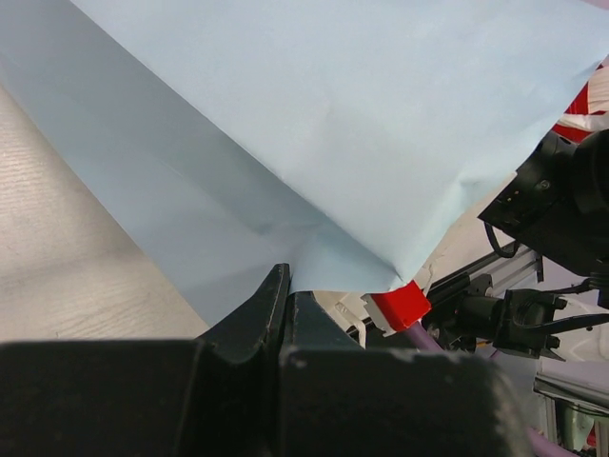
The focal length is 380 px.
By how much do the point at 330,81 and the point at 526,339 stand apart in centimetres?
47.6

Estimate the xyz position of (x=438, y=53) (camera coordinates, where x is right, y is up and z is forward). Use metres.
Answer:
(0.047, 0.062, 0.129)

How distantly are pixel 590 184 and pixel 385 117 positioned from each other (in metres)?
0.110

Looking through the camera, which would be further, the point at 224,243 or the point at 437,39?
the point at 224,243

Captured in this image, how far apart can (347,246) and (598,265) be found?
15.9 cm

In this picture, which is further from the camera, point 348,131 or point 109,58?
point 109,58

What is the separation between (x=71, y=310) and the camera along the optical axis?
26.7 centimetres

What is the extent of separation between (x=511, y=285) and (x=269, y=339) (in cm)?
74.2

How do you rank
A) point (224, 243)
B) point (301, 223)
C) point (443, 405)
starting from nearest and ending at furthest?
point (443, 405), point (301, 223), point (224, 243)

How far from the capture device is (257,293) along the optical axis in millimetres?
112

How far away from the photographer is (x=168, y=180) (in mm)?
198

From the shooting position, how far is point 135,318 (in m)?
0.294

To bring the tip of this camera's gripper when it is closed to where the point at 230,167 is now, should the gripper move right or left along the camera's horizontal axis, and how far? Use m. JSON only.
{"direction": "left", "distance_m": 0.026}

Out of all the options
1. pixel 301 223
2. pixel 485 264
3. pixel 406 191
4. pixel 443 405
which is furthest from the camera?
pixel 485 264

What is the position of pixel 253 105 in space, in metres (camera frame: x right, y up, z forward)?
(-0.018, 0.046, 0.136)

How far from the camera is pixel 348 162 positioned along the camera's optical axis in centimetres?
12.2

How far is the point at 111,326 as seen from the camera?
11.15 inches

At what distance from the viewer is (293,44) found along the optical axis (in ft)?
0.449

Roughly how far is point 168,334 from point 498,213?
26.0 cm

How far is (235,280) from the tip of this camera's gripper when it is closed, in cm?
3.2

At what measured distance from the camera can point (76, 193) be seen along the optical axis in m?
0.268

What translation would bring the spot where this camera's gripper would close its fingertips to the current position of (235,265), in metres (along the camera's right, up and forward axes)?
(-0.025, 0.003, 0.019)

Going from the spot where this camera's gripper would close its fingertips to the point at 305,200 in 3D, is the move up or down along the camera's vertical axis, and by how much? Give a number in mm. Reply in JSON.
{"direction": "up", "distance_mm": 28}

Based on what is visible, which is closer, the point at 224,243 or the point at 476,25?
the point at 476,25

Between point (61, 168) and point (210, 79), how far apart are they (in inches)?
7.02

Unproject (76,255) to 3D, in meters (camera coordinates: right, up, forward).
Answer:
(-0.163, -0.017, 0.268)

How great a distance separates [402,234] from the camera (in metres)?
0.114
